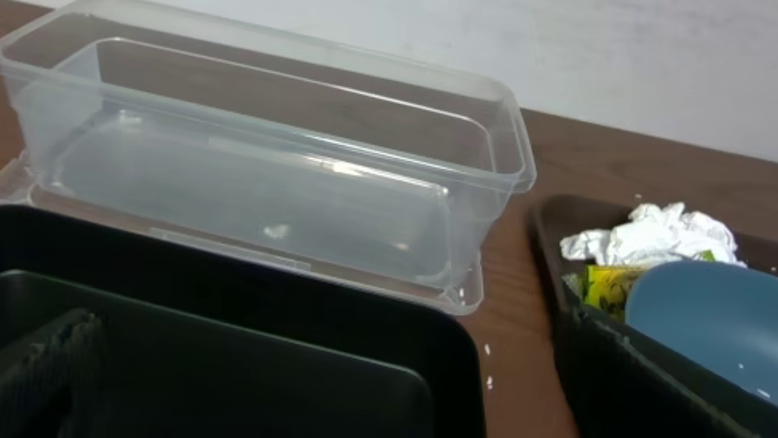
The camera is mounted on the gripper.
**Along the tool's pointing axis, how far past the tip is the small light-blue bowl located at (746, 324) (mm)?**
171 millimetres in the pointing direction.

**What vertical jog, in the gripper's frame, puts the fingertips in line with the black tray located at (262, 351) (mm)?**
Move the gripper 146 millimetres down.

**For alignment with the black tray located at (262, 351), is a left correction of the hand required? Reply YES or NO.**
YES

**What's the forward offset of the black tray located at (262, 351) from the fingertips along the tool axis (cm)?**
About 13.1 centimetres.

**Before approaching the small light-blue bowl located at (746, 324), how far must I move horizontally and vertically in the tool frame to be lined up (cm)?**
Move 26.3 centimetres right and 16.6 centimetres down.

